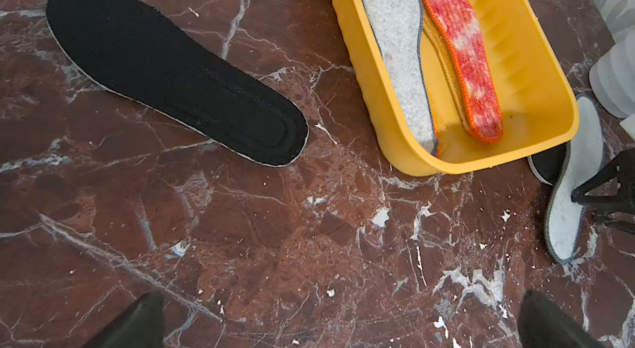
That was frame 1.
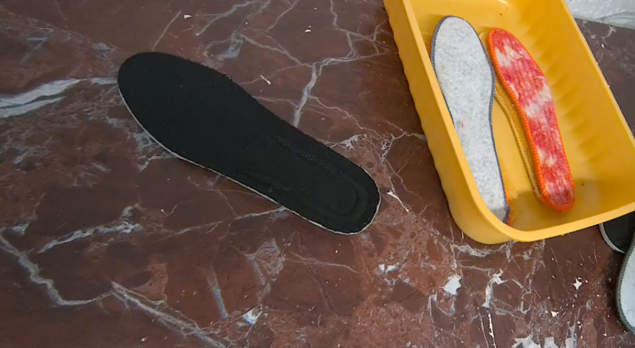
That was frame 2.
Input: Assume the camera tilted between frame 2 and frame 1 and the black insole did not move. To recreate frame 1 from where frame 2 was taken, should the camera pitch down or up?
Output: Down.
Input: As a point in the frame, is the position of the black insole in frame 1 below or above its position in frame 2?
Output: Above.
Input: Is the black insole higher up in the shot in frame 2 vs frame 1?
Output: No.
